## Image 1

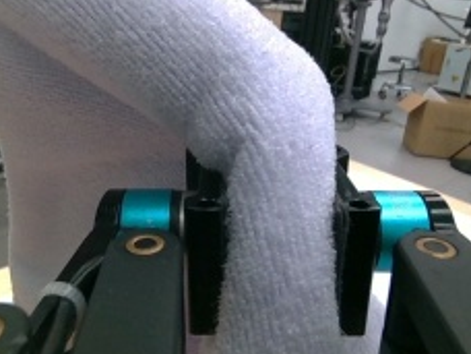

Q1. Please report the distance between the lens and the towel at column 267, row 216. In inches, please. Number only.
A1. 3.2

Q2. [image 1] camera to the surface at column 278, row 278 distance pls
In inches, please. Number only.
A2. 3.1

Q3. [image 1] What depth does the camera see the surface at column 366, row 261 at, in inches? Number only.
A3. 3.2

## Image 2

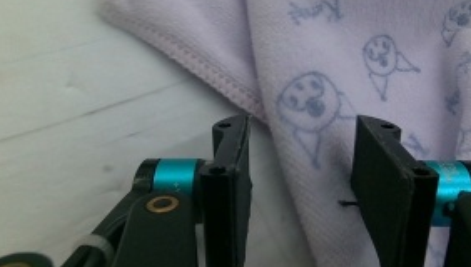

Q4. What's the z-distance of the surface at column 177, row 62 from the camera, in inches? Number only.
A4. 5.0

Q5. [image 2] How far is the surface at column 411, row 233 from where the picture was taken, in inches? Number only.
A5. 2.7

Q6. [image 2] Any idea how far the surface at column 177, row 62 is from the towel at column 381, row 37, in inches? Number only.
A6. 3.2

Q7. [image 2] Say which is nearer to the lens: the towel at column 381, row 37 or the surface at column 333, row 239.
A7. surface at column 333, row 239

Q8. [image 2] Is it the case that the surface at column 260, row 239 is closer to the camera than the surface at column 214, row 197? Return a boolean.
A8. False

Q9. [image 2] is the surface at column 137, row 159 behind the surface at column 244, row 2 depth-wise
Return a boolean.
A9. False

